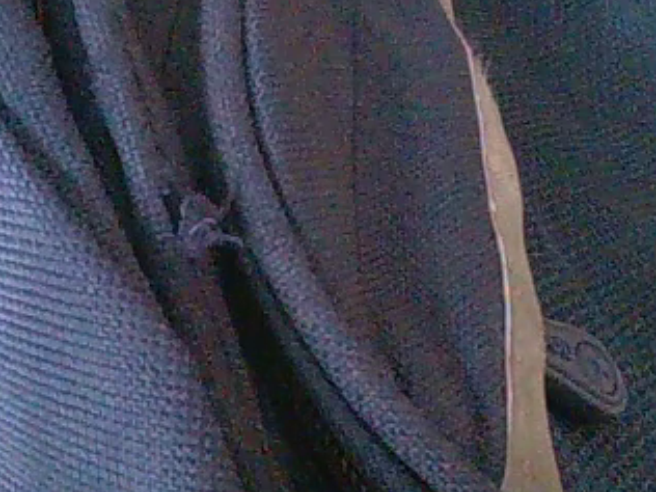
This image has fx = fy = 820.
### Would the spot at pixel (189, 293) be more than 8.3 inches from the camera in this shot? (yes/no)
No.

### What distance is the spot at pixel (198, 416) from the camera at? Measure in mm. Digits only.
77

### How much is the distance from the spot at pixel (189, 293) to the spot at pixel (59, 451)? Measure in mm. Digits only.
22

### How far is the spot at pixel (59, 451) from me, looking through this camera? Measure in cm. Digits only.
8.0

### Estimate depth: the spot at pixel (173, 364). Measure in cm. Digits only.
7.8

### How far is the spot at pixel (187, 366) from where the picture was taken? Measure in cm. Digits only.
7.9

